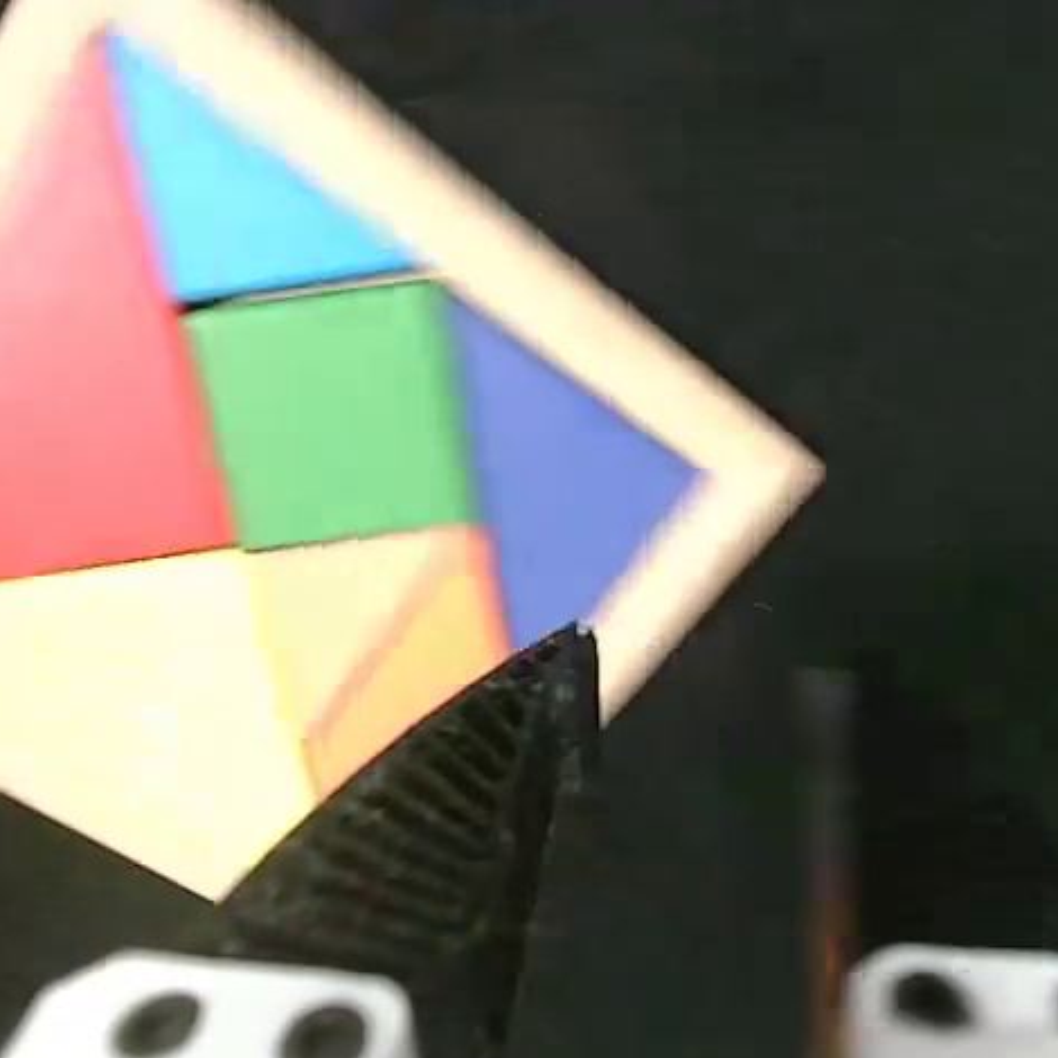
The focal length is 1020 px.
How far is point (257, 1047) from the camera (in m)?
0.07
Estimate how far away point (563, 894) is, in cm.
19.0
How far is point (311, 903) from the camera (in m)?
0.09
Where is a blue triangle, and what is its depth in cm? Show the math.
Position in the image: (244, 226)
Edges: (167, 271), (264, 146)
Apparent size = √((264 − 167)² + (271 − 146)²) = 158 px
Real size ≈ 2.3 cm
Distance from the camera = focal length × real size ÷ apparent size = 1020 × 2.3 ÷ 158 = 14.8 cm
